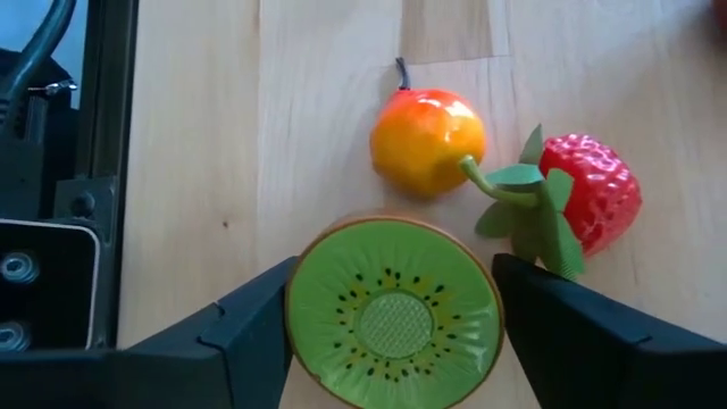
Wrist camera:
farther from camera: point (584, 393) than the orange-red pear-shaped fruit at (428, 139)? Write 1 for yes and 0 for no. 0
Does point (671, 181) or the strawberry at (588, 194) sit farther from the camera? point (671, 181)
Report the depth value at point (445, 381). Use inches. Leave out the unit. 3.1
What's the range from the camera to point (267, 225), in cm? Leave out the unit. 12.4
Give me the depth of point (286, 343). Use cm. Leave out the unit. 8.7
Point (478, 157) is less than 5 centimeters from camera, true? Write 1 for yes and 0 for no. 0
